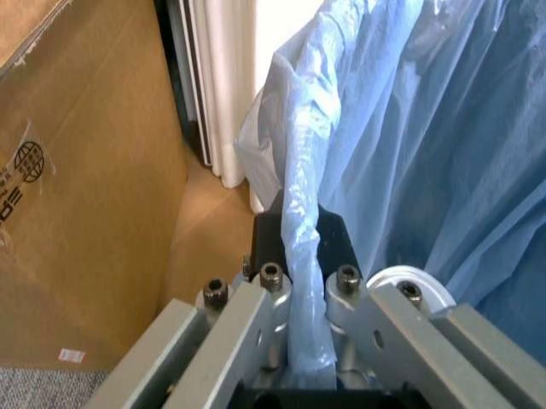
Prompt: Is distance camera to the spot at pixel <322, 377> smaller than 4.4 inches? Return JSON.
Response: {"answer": true}

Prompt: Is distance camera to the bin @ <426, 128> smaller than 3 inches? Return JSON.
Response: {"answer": false}

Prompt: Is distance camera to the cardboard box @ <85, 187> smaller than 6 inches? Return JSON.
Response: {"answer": false}

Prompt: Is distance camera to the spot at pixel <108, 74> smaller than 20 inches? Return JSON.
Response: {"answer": true}

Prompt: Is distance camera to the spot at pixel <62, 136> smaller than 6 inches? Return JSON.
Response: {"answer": false}

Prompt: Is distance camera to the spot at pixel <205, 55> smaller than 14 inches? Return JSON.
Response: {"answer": false}

